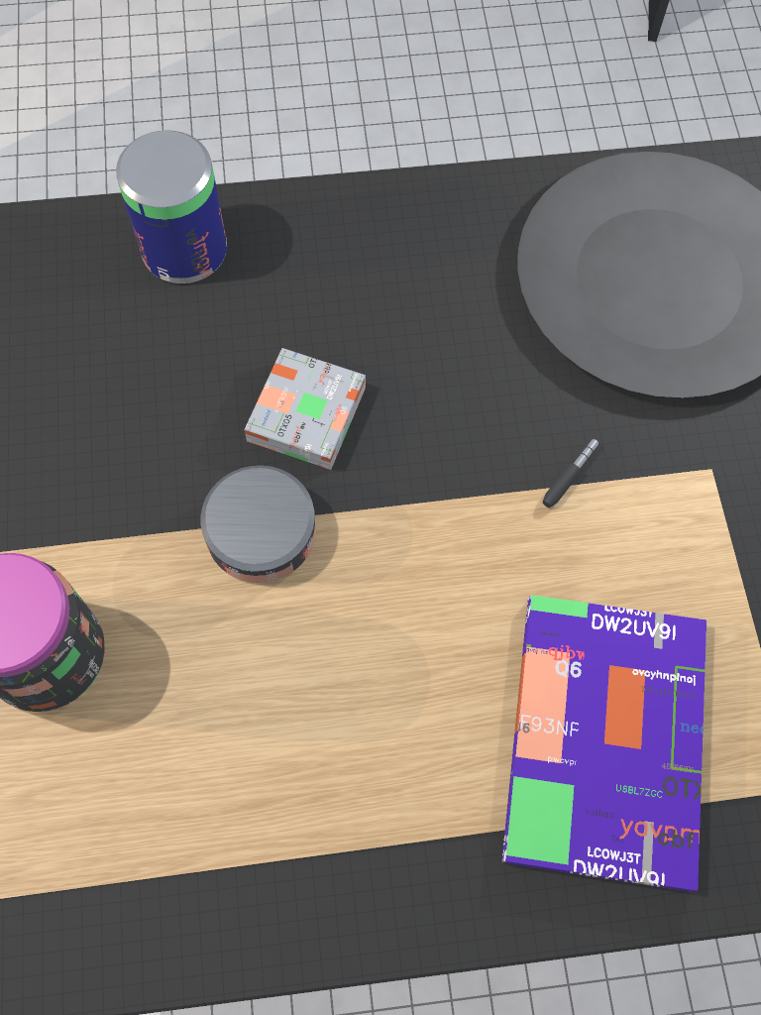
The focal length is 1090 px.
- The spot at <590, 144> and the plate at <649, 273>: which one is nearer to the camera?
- the plate at <649, 273>
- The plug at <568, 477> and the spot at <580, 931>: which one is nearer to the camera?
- the spot at <580, 931>
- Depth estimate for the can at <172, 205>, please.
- about 83.2 centimeters
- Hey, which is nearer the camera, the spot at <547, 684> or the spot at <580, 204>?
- the spot at <547, 684>
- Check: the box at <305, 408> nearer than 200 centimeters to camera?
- yes
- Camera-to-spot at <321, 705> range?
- about 79.2 centimeters
